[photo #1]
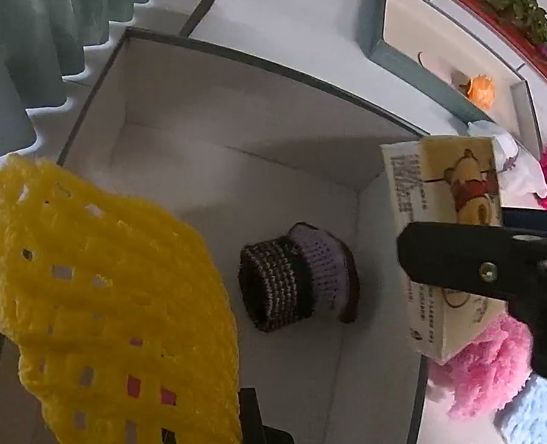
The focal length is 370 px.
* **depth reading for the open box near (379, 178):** 0.28m
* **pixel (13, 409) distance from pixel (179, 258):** 0.13m
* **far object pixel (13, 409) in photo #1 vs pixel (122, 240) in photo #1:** Pixel (13, 409) in photo #1
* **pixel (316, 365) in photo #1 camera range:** 0.25m
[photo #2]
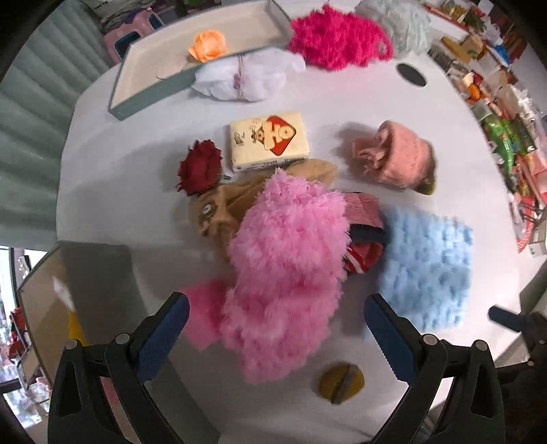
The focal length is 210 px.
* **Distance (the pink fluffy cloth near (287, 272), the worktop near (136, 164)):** 0.23m
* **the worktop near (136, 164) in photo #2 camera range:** 0.21m
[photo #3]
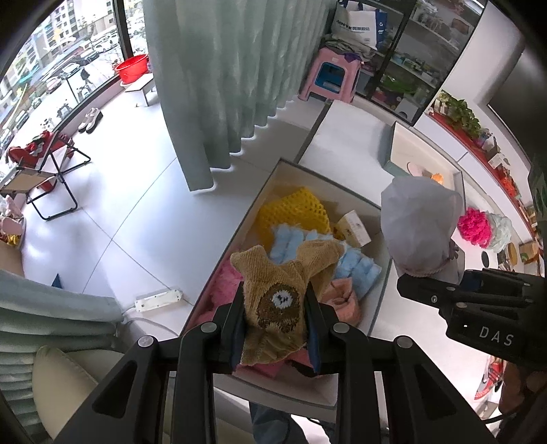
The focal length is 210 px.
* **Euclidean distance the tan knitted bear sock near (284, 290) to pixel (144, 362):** 0.07m
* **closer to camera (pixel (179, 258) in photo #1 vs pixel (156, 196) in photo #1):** Pixel (179, 258) in photo #1
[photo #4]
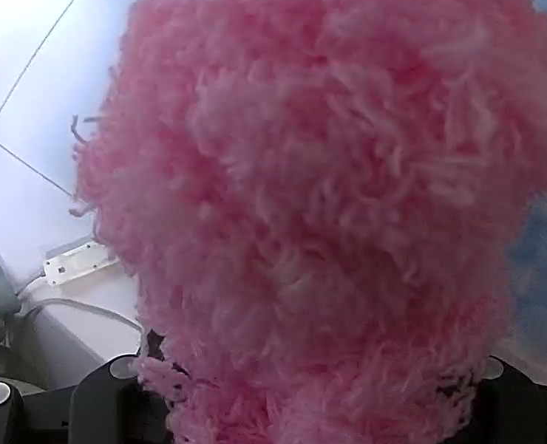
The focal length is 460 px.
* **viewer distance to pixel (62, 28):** 0.92m
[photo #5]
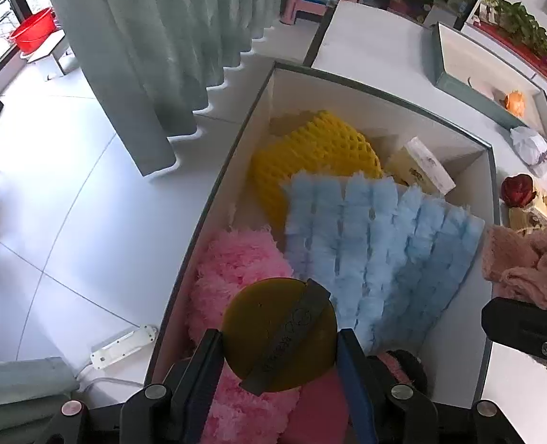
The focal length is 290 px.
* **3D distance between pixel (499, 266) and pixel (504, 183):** 0.30m
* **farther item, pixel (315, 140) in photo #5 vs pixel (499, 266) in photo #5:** Pixel (315, 140) in photo #5
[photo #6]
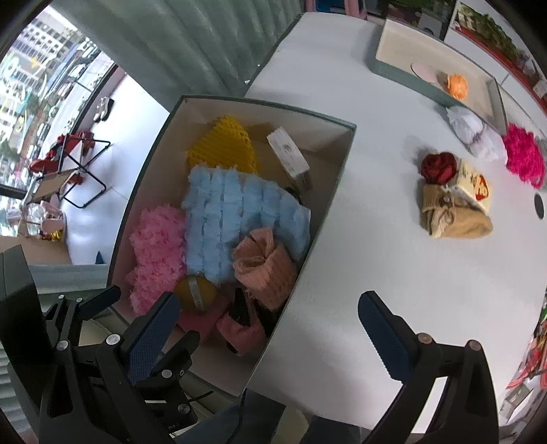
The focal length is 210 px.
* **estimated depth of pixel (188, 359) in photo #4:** 0.07m
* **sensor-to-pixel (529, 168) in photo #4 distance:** 0.06m
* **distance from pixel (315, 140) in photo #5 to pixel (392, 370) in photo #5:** 0.19m
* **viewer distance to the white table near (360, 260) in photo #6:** 0.24m
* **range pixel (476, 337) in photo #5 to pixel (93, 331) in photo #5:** 0.91m
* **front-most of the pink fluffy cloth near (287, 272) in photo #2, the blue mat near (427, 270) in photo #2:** The pink fluffy cloth
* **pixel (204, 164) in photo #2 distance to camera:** 0.17m
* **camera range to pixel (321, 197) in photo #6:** 0.25m
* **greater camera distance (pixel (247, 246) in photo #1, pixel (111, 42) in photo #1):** Pixel (111, 42) in photo #1
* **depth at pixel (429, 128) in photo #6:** 0.24m
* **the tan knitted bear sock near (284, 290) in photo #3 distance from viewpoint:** 0.10m
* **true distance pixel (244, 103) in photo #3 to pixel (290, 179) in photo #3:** 0.77m
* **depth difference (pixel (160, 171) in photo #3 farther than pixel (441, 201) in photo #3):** 0.89m
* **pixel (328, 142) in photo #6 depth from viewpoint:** 0.21m
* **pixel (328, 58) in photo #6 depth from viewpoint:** 0.29m
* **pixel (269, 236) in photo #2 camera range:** 0.13m
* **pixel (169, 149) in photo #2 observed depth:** 0.21m
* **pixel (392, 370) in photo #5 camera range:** 0.18m
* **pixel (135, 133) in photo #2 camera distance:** 0.22m
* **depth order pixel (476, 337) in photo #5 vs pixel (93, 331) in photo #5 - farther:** Pixel (93, 331) in photo #5
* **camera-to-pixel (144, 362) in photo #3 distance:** 0.05m
